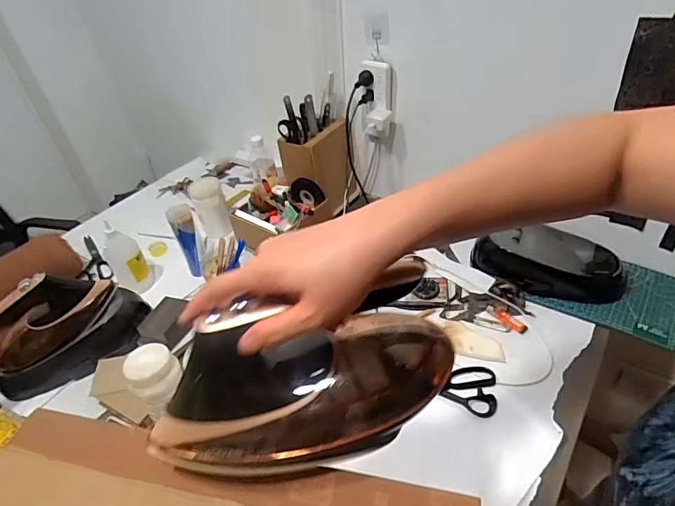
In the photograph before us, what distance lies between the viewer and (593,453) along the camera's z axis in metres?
1.35

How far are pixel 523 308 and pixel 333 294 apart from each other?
741 mm

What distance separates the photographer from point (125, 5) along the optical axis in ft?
4.66

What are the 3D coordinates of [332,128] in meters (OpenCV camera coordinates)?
(-0.012, -0.324, 1.133)

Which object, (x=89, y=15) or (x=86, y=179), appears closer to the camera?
(x=89, y=15)

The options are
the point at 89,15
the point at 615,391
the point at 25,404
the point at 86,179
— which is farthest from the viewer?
the point at 86,179

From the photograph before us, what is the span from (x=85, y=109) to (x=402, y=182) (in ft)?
4.58

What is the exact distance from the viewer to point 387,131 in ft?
3.76

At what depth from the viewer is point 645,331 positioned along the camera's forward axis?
0.83 metres

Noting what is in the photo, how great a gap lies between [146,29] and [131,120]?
0.47 metres

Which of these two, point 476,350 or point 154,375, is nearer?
point 154,375

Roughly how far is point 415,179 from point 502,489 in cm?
86.8

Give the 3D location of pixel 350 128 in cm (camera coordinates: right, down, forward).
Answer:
(3.4, -33.0, 115.4)

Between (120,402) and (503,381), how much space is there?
68.3 cm

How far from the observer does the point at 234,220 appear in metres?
1.12

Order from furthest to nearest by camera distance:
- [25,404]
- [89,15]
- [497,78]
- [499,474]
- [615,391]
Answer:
[89,15] > [615,391] > [497,78] > [25,404] > [499,474]

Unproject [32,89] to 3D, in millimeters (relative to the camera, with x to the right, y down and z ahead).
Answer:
(-1211, -651, 1733)

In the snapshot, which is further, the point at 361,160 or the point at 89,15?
the point at 89,15

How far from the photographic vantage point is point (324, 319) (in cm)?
28.5

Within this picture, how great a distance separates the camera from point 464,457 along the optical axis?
676mm

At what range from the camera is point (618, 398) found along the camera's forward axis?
1.21 metres

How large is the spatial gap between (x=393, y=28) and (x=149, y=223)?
894mm

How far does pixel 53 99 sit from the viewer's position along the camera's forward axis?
1.77m
